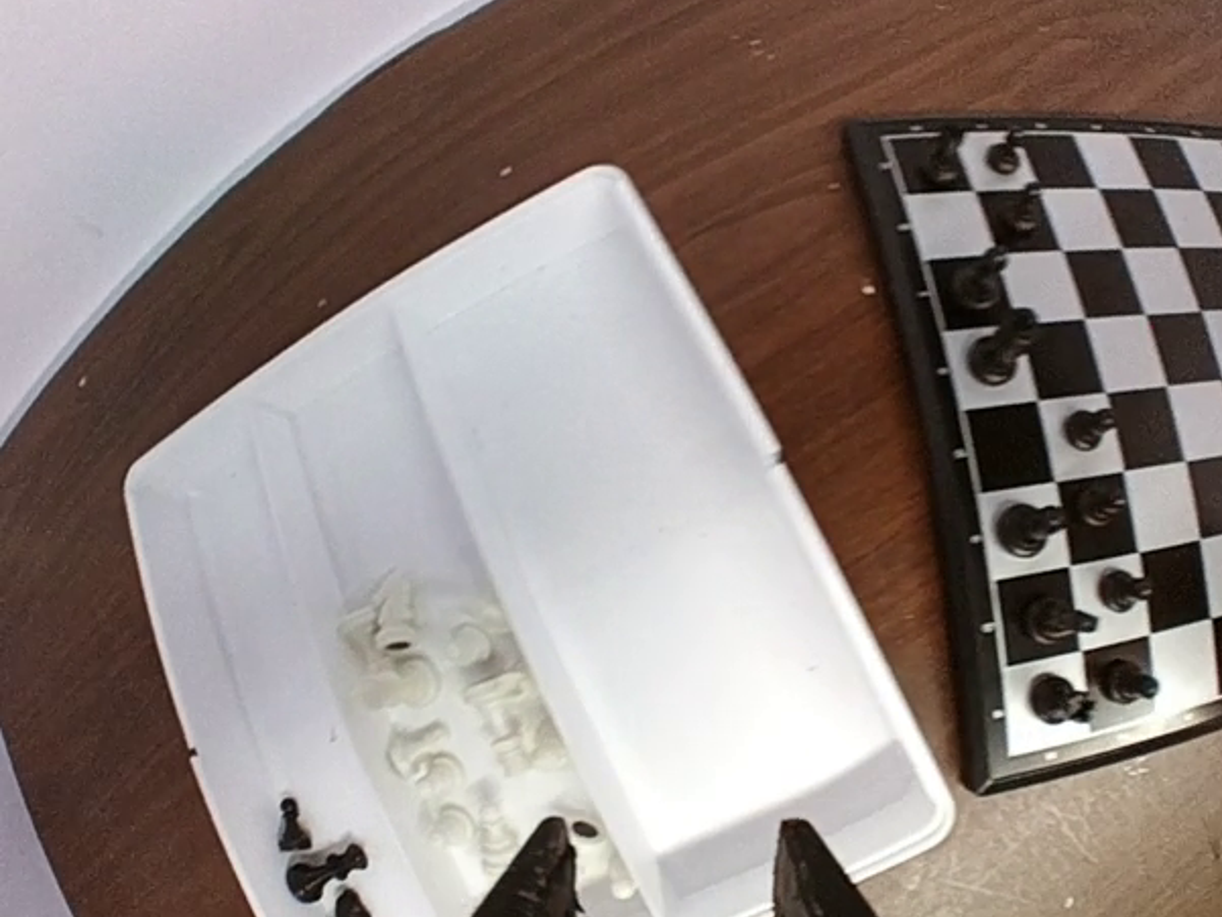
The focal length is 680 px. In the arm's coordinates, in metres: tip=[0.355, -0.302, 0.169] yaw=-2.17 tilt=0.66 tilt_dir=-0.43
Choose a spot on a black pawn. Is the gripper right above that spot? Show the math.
Black pawn: at (306, 877)
Spot straight below the gripper: (729, 731)
Offset right in the image ≈ -0.179 m
Offset up in the image ≈ -0.079 m
Image right, in the arm's axes = (cos(yaw), sin(yaw)) = (cos(-2.17), sin(-2.17)) = (-0.564, -0.826)
Image up, in the arm's axes = (-sin(yaw), cos(yaw)) = (0.826, -0.564)
Move = offset right · image right + offset up · image up = -0.179 · (-0.564, -0.826) + (-0.079) · (0.826, -0.564) = (0.036, 0.192) m
Goal = tip + move = (0.355, -0.302) + (0.036, 0.192) = (0.391, -0.110) m
Distance to move = √(0.036² + 0.192²) = 0.195 m
Lined up (within 0.02 m)? 0.195 ≥ 0.02, so no
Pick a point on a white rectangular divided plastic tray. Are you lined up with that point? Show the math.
White rectangular divided plastic tray: at (525, 425)
Spot straight below the gripper: (729, 731)
Offset right in the image ≈ -0.081 m
Offset up in the image ≈ 0.118 m
Image right, in the arm's axes = (cos(yaw), sin(yaw)) = (cos(-2.17), sin(-2.17)) = (-0.564, -0.826)
Image up, in the arm's axes = (-sin(yaw), cos(yaw)) = (0.826, -0.564)
Move = offset right · image right + offset up · image up = -0.081 · (-0.564, -0.826) + 0.118 · (0.826, -0.564) = (0.143, 0.000) m
Goal = tip + move = (0.355, -0.302) + (0.143, 0.000) = (0.498, -0.302) m
Distance to move = √(0.143² + 0.000²) = 0.143 m
Lined up (within 0.02 m)? 0.143 ≥ 0.02, so no
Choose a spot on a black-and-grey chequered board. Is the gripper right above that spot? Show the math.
Black-and-grey chequered board: at (1159, 271)
Spot straight below the gripper: (729, 731)
Offset right in the image ≈ 0.194 m
Offset up in the image ≈ 0.177 m
Image right, in the arm's axes = (cos(yaw), sin(yaw)) = (cos(-2.17), sin(-2.17)) = (-0.564, -0.826)
Image up, in the arm's axes = (-sin(yaw), cos(yaw)) = (0.826, -0.564)
Move = offset right · image right + offset up · image up = 0.194 · (-0.564, -0.826) + 0.177 · (0.826, -0.564) = (0.037, -0.260) m
Goal = tip + move = (0.355, -0.302) + (0.037, -0.260) = (0.392, -0.562) m
Distance to move = √(0.037² + (-0.260)²) = 0.263 m
Lined up (within 0.02 m)? 0.263 ≥ 0.02, so no
